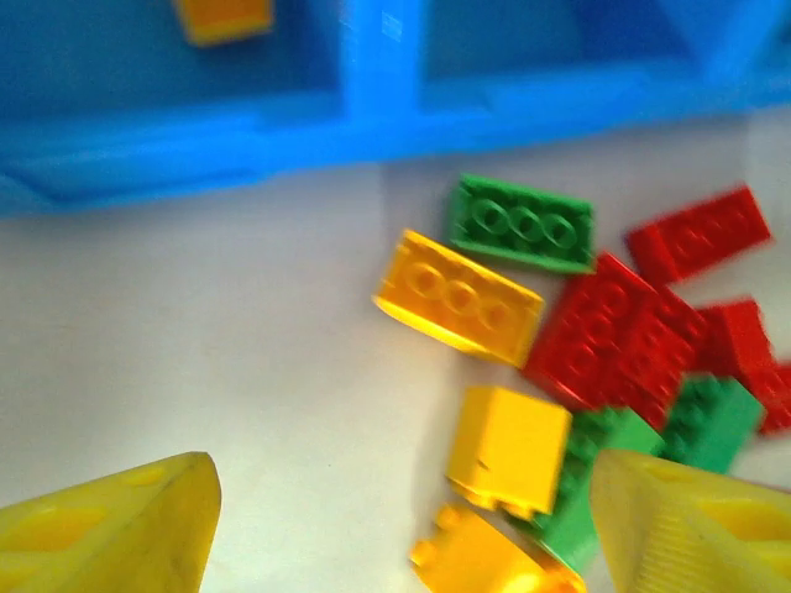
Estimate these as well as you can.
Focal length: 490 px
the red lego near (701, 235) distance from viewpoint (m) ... 0.23
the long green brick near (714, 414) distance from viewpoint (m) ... 0.20
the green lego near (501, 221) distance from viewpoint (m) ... 0.21
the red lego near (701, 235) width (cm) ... 3
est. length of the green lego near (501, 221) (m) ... 0.07
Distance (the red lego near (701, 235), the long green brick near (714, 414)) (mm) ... 84
